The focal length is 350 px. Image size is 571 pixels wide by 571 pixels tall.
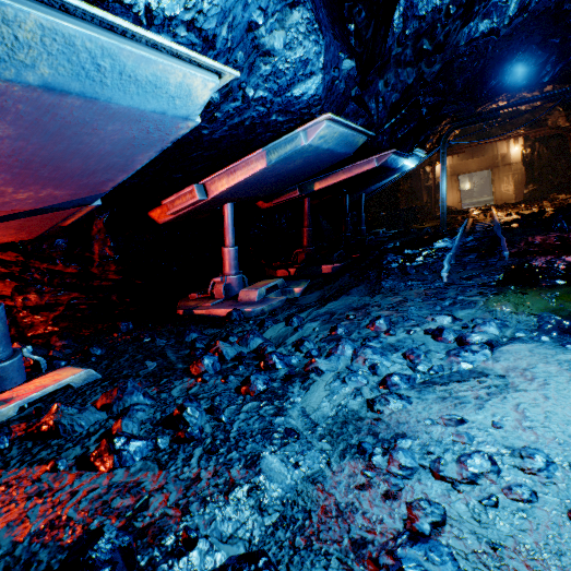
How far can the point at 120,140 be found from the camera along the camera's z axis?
7.14ft

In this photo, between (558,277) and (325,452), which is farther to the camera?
(558,277)

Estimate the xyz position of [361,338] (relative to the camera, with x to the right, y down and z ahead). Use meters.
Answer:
(0.74, 0.51, 3.49)

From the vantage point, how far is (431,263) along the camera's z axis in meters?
6.78

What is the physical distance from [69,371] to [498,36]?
615cm

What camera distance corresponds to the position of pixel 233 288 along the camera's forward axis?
5.65m

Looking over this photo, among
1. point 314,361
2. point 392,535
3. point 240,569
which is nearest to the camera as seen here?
point 240,569

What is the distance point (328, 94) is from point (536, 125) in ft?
65.5

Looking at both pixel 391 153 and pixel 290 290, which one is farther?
pixel 391 153

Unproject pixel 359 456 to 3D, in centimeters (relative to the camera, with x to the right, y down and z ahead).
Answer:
(37, 86, 183)

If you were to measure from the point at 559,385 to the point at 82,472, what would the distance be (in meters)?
2.71

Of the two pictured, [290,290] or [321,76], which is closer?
[321,76]

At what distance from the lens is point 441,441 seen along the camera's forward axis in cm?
184

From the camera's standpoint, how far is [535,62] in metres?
8.70

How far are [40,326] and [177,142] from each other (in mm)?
3607

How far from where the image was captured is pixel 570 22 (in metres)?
7.19

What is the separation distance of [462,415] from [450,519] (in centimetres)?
75

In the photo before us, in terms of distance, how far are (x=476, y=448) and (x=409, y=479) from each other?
1.31 ft

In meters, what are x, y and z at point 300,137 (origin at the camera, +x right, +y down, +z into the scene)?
(0.16, -1.64, 3.76)

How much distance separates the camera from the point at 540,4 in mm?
4385

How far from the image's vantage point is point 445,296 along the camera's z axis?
14.8ft

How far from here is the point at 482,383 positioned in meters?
2.38

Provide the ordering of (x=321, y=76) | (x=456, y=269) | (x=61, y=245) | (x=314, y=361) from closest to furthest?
(x=314, y=361) < (x=321, y=76) < (x=61, y=245) < (x=456, y=269)
